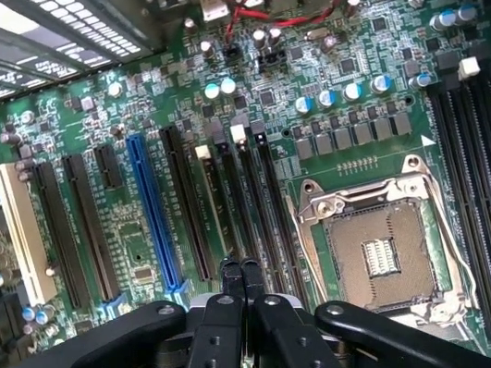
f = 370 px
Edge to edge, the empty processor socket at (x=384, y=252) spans 4.8 cm.
